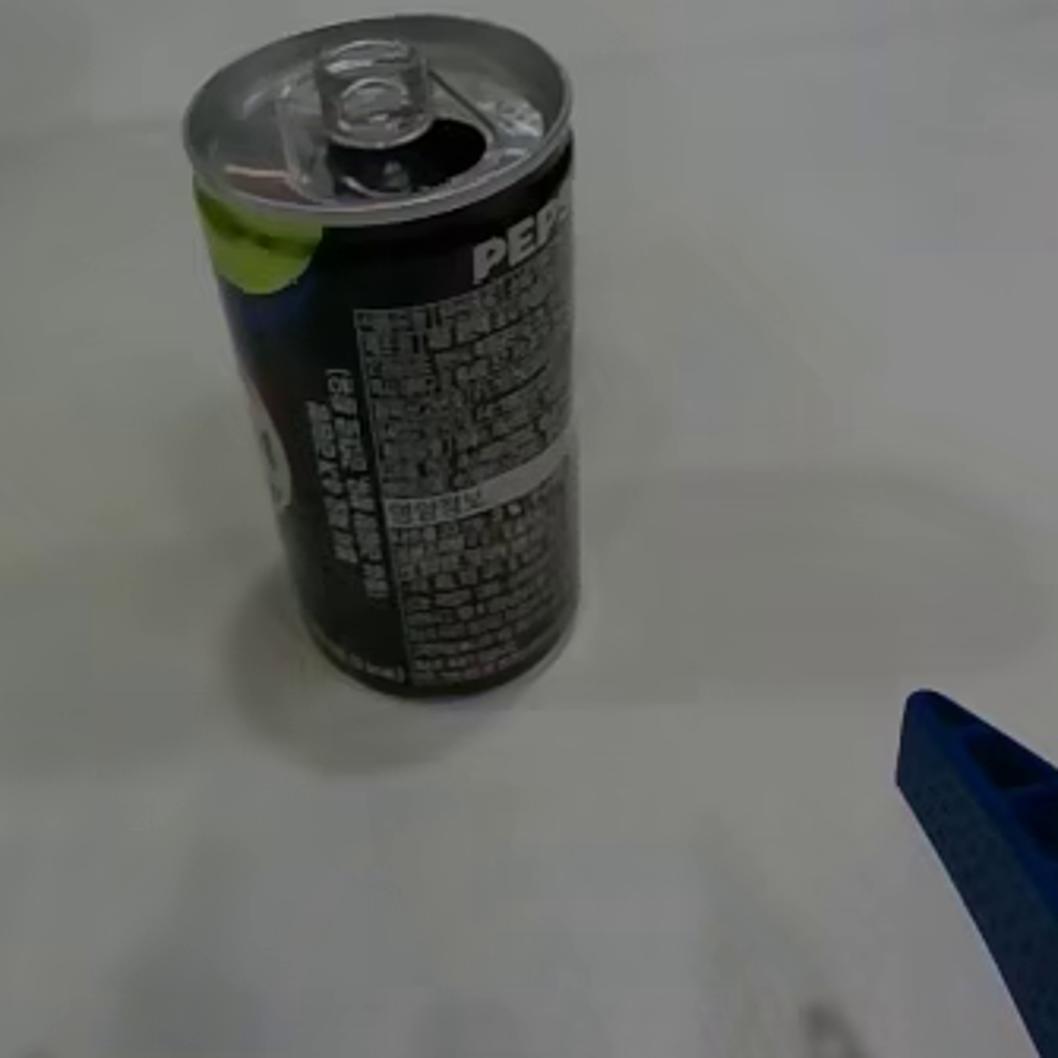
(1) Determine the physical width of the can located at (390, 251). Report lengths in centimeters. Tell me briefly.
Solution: The physical width of the can located at (390, 251) comes out to 4.7 cm.
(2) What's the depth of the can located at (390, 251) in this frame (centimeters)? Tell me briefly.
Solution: Along the camera's viewing axis, the can located at (390, 251) is 15.1 cm out.
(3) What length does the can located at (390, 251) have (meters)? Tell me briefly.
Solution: A ruler laid along the can located at (390, 251) would read about 0.109 m.
